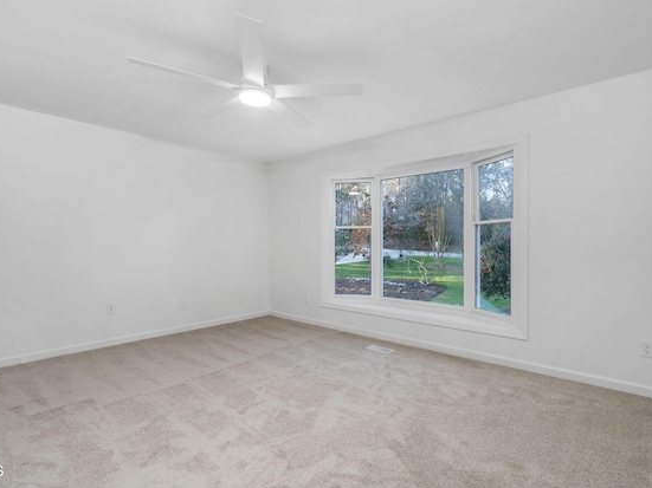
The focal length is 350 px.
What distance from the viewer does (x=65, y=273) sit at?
12.5ft

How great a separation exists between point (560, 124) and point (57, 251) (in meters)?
4.98

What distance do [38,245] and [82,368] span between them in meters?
1.32

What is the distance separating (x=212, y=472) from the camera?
6.00 ft

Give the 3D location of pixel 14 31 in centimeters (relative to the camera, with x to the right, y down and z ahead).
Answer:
(-189, -130, 221)

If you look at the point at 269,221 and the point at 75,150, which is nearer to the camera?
the point at 75,150

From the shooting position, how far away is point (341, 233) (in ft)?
16.5

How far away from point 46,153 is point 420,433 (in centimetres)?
430

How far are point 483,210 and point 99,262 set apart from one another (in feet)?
14.0

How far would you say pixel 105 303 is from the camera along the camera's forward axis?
13.4ft

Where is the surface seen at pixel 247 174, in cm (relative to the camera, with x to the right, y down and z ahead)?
(-119, -108, 542)

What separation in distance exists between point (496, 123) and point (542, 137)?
0.45 metres

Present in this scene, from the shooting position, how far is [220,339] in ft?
14.1

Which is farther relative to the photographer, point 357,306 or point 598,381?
point 357,306

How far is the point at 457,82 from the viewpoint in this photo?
2737mm

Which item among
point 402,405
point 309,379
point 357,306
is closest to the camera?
point 402,405

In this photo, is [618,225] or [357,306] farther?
[357,306]

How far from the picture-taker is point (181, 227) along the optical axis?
4724 mm

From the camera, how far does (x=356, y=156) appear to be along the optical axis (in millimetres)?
4477

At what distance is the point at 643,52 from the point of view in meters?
2.26

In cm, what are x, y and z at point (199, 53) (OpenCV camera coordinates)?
(-85, -129, 240)

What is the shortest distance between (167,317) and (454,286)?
142 inches

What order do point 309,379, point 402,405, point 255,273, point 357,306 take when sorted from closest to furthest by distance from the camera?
point 402,405 < point 309,379 < point 357,306 < point 255,273
